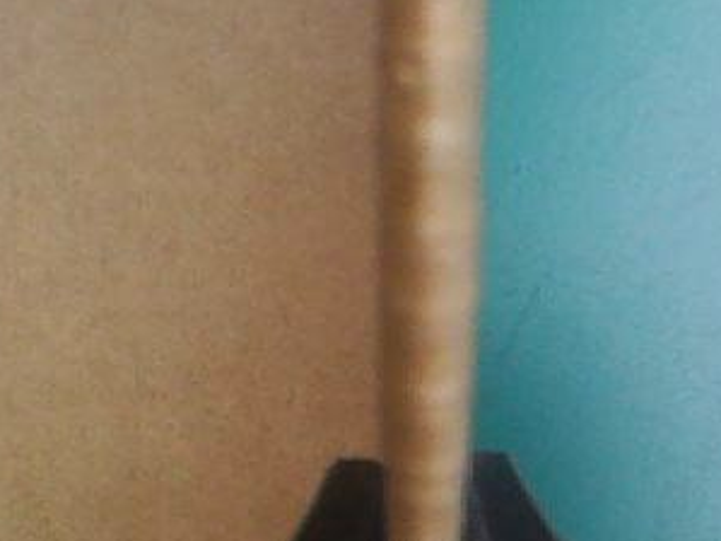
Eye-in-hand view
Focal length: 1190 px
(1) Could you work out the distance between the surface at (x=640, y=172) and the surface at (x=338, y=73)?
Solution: 22.2 centimetres.
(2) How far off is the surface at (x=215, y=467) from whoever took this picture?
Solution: 16.7 centimetres.
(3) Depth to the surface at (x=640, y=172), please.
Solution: 35.8 centimetres.
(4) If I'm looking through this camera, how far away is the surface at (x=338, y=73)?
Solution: 15.4 centimetres.
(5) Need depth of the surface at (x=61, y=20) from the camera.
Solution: 16.2 centimetres.
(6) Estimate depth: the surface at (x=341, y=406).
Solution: 16.2 centimetres.
